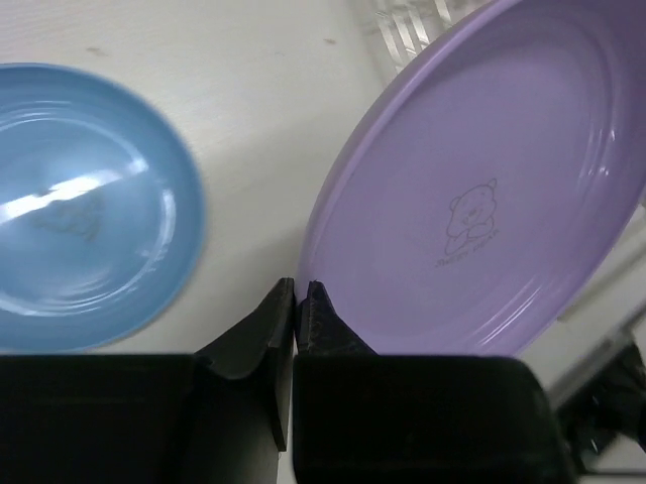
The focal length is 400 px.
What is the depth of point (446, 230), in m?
0.183
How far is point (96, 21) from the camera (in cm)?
30.3
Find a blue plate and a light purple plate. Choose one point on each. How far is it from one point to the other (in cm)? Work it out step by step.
Blue plate: at (102, 201), depth: about 29.8 cm
Light purple plate: at (486, 186), depth: about 17.9 cm
Difference across the image: about 23.9 cm
Depth difference = 29.8 - 17.9 = 11.9 cm
Straight-line distance = sqrt(difference across the image^2 + depth difference^2) = sqrt(23.9^2 + 11.9^2) = 26.7 cm
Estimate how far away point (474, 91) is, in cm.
14.7
